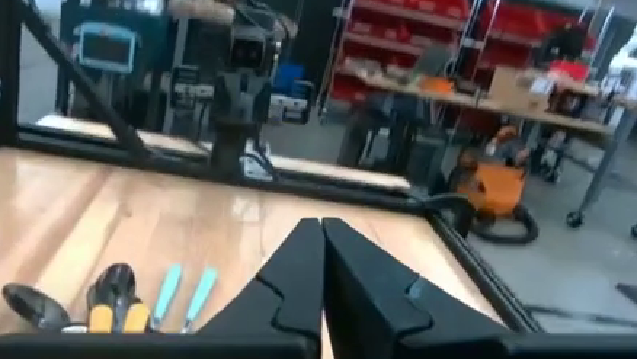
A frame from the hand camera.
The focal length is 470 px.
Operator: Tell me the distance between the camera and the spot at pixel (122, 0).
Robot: 259 centimeters
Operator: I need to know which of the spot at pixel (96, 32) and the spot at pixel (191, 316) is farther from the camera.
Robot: The spot at pixel (96, 32)
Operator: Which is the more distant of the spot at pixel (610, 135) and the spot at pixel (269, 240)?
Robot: The spot at pixel (610, 135)
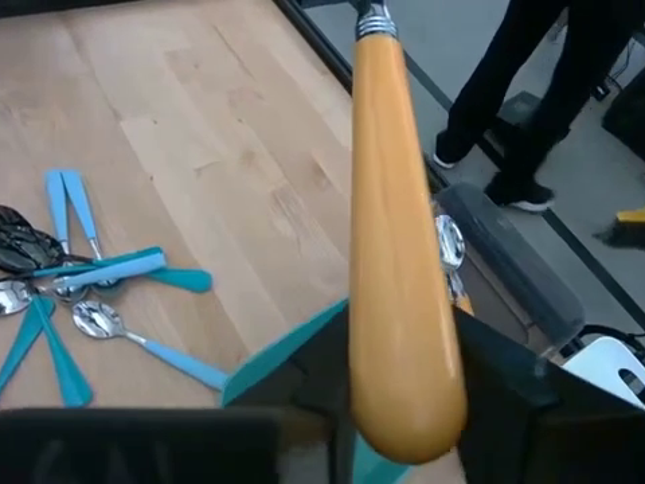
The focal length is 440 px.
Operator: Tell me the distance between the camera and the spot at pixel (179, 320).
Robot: 43 centimeters
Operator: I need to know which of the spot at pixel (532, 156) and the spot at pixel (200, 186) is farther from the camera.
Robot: The spot at pixel (532, 156)
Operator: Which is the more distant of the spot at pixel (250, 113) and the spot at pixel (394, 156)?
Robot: The spot at pixel (250, 113)
